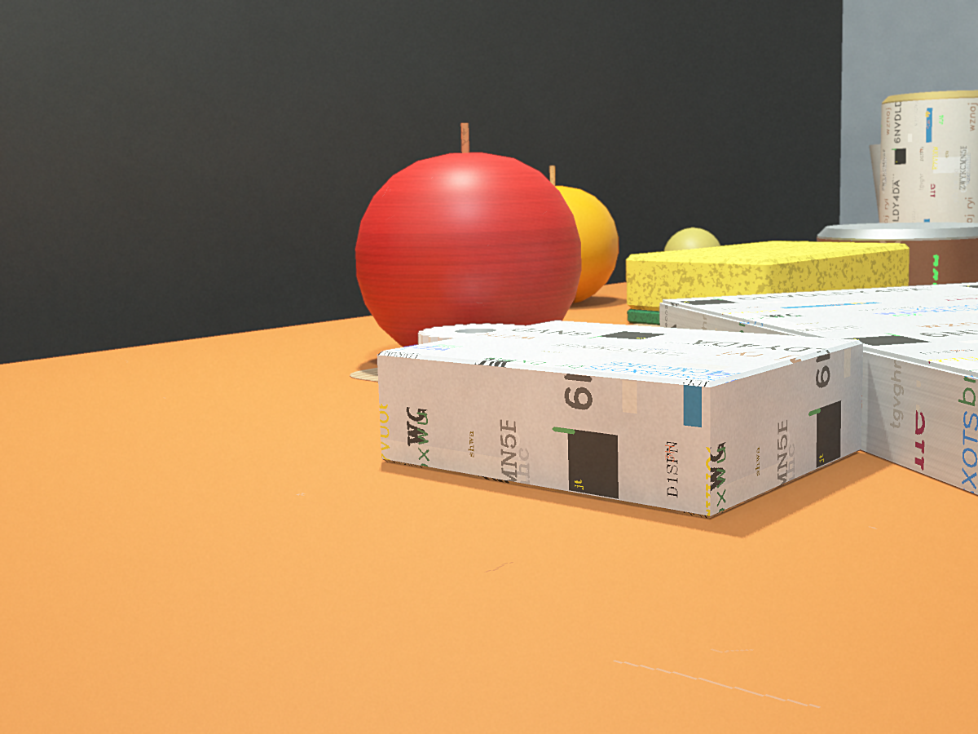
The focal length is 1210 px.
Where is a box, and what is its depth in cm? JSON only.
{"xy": [625, 410], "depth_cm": 23.3}
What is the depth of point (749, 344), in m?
0.268
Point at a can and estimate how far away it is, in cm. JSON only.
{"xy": [929, 157], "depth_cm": 76.4}
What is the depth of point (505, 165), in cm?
40.3
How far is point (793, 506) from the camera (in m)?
0.232
